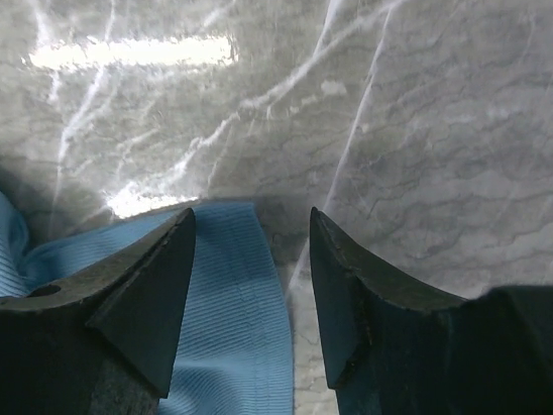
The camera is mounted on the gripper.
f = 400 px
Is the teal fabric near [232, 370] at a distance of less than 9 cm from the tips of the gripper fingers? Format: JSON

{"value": true}

